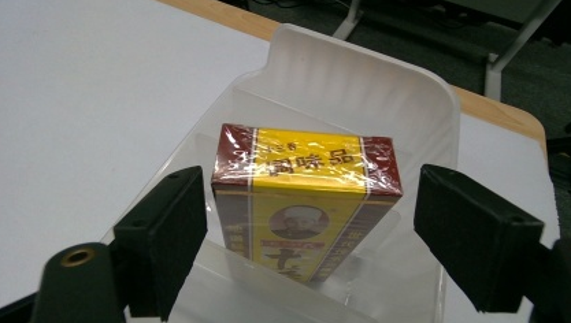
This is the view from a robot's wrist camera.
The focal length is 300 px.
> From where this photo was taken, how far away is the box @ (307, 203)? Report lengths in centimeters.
10
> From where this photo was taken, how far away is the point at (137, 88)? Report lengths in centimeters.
28
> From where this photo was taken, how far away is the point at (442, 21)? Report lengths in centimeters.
171
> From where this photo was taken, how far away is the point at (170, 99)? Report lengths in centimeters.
27
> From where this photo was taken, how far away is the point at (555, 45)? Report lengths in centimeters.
172
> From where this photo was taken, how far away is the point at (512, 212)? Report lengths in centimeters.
7
